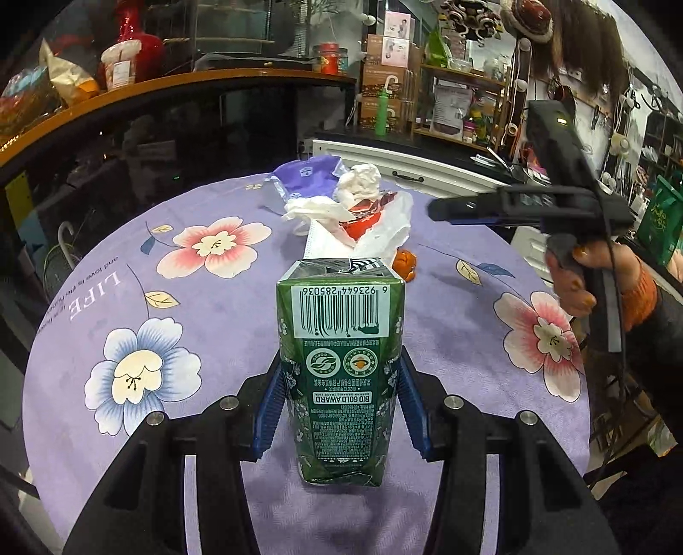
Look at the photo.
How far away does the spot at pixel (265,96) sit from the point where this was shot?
117.3 cm.

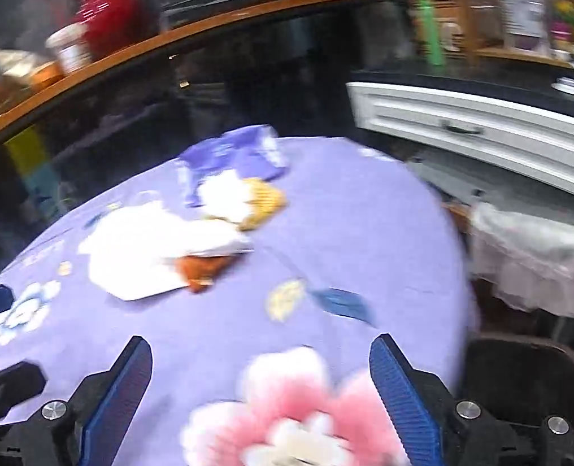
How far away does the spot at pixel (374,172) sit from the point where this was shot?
43.2 cm.

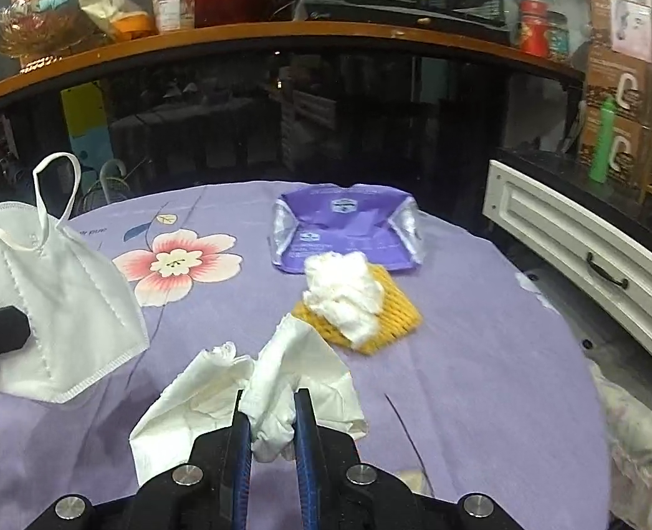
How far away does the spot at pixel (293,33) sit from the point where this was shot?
59.5 cm.

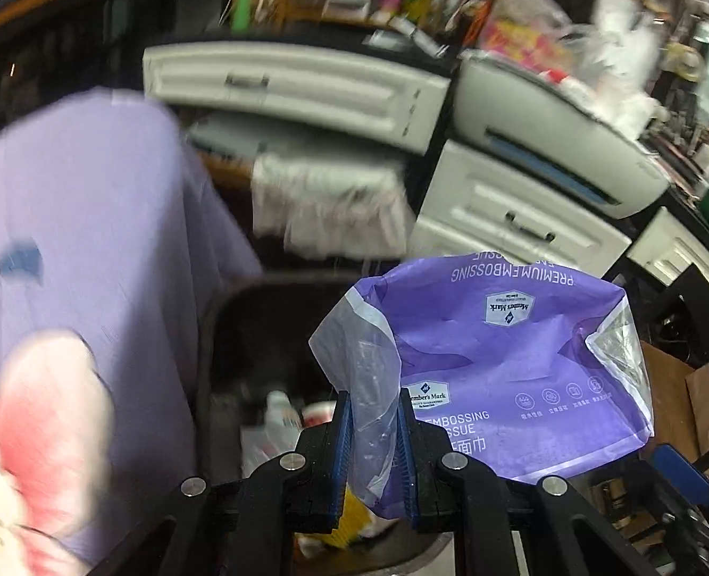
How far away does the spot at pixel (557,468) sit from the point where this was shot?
10.1 cm.

